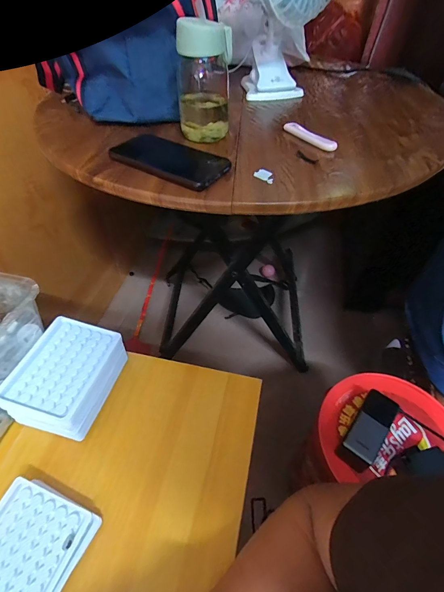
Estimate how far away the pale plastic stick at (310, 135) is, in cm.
47.9
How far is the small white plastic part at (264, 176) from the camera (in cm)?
41.2
